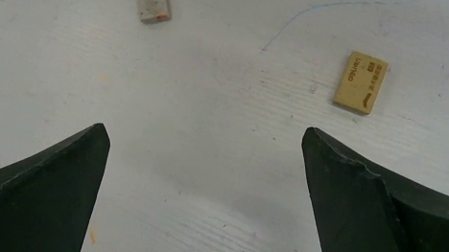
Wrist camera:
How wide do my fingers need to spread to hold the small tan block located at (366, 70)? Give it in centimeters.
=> 2.2 cm.
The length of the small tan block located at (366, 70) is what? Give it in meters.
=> 0.033 m.
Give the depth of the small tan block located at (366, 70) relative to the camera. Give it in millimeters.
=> 220 mm.
